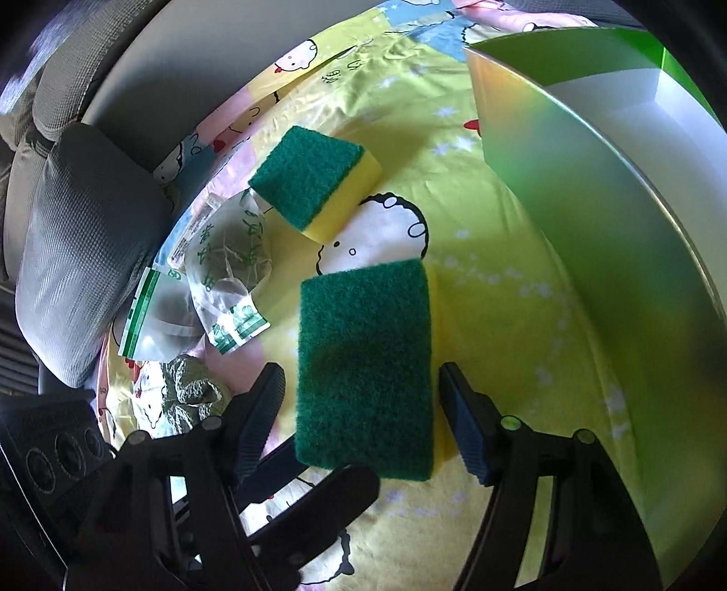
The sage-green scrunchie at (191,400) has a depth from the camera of 0.152 m.
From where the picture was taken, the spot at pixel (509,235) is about 0.120 m away.
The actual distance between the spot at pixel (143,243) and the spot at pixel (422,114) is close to 0.418 m.
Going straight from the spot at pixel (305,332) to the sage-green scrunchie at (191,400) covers 0.108 m.
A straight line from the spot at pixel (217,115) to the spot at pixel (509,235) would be 0.478 m long.
